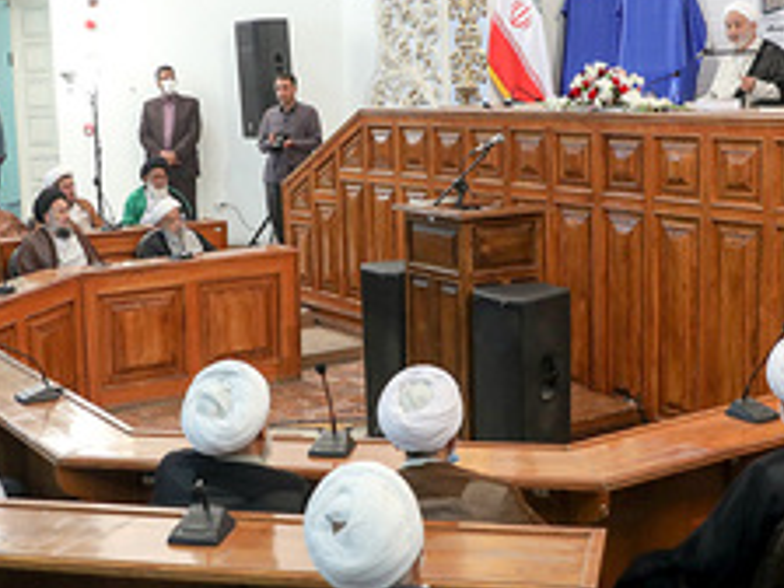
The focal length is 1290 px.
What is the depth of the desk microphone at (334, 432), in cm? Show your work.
Opposite edges: (325, 365), (318, 459)
True size parallel to the image plane: about 26.3 cm
Size in pixels = sqrt((325 - 318)^2 + (459 - 365)^2) = 94 px
Distance from the camera = focal length * true size / size in pixels = 1290 * 26.3 / 94 = 360.9 cm
